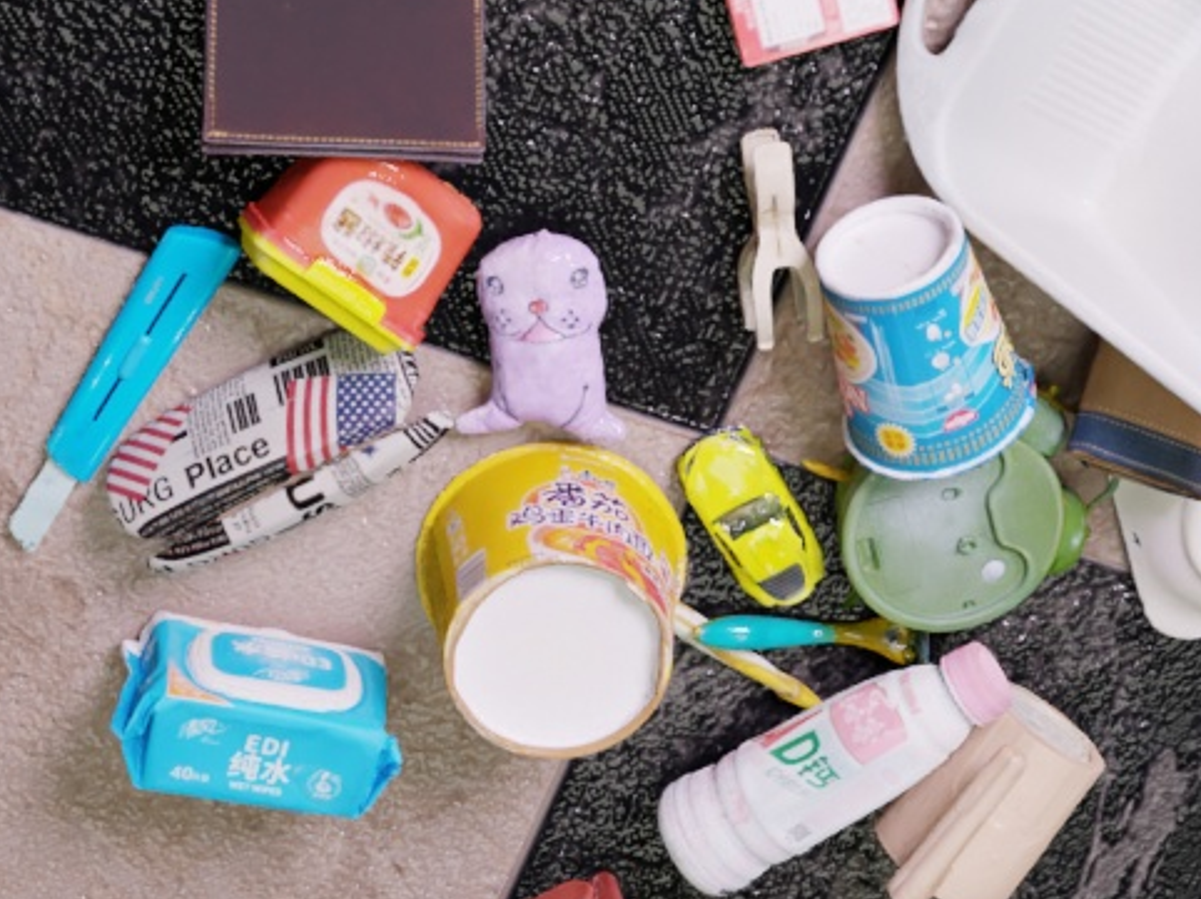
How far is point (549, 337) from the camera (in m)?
1.078
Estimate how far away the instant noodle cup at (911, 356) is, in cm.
108.6
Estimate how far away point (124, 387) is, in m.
1.074
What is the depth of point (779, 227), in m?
1.068
